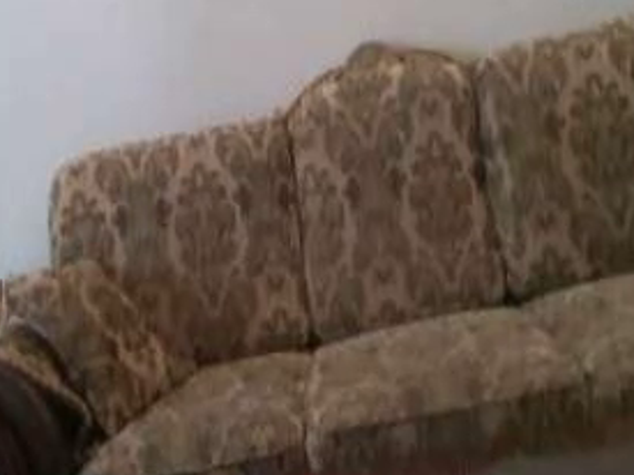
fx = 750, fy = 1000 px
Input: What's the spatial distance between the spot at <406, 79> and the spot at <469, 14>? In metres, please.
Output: 0.347 metres.
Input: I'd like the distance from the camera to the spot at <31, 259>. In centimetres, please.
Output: 247.8 centimetres.
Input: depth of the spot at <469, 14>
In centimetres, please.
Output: 240.3 centimetres.
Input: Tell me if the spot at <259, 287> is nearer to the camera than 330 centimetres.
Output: Yep.
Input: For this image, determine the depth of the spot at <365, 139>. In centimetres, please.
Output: 217.7 centimetres.
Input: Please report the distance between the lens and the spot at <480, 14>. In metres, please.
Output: 2.401 metres.
